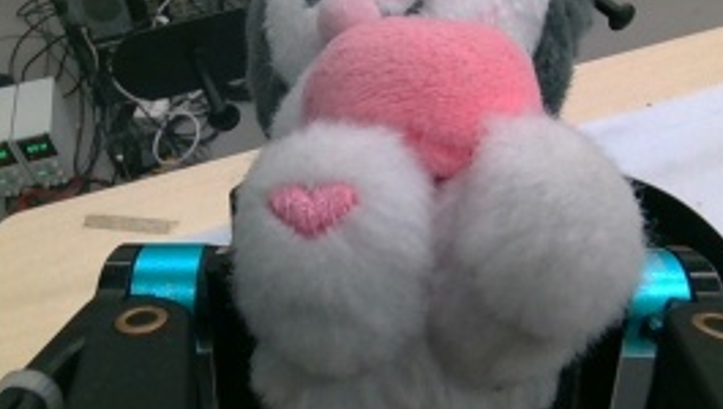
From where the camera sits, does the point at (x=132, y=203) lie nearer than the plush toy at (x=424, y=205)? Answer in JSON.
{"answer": false}

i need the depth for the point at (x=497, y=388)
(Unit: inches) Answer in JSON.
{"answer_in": 2.6}

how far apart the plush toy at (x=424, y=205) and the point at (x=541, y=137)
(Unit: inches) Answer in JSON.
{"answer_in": 0.5}

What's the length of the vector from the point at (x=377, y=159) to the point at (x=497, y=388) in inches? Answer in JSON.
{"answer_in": 1.1}

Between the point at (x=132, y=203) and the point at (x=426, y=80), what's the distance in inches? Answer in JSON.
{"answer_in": 15.7}

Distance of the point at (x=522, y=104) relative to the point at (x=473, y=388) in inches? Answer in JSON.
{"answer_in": 1.2}

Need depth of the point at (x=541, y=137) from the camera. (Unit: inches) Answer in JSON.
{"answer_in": 2.4}

